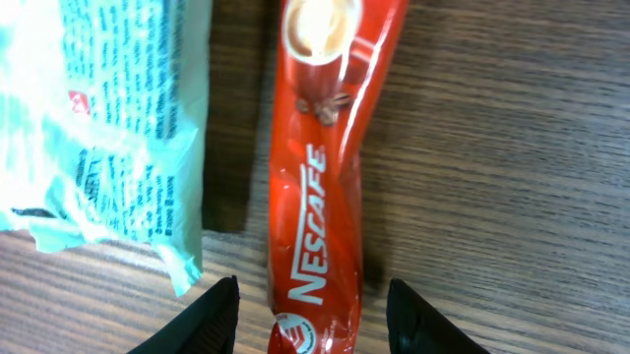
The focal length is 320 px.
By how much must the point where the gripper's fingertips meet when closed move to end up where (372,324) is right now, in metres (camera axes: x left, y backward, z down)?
(-0.021, -0.012, 0.015)

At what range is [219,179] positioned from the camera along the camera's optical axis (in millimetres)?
97

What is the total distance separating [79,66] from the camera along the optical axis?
0.062 m

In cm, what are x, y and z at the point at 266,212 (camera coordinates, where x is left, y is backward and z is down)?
(1.4, -9.8, 1.1)

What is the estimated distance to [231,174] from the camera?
96mm

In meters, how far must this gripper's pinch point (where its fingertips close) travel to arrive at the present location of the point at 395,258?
0.027

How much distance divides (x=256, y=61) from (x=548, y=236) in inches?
3.57

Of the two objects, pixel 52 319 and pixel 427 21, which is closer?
pixel 427 21

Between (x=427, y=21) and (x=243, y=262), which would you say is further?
(x=243, y=262)

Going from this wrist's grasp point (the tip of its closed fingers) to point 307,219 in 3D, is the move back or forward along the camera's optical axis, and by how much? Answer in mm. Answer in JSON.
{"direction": "back", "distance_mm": 17}

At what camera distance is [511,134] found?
0.254 feet

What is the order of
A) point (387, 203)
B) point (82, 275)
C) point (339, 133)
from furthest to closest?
point (82, 275) → point (387, 203) → point (339, 133)

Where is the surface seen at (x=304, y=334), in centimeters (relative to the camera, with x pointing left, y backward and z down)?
(0.2, -8.8, 4.4)

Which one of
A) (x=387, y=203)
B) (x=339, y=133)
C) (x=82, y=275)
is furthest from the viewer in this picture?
(x=82, y=275)

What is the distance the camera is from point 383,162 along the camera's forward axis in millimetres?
86

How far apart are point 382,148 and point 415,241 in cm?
3.0

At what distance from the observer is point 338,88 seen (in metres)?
0.065

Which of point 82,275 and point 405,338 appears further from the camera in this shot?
point 82,275

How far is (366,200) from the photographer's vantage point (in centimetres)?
9.1

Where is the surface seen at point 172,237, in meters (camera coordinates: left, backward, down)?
(0.035, -0.081, 0.016)

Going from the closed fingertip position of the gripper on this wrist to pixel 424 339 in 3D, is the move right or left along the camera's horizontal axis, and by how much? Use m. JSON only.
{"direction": "right", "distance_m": 0.023}

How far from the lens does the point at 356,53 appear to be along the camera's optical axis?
62 millimetres

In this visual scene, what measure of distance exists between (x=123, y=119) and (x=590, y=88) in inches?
4.05

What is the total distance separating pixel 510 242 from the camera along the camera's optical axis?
0.288ft

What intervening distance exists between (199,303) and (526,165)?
0.087 metres

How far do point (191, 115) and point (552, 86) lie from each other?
0.268ft
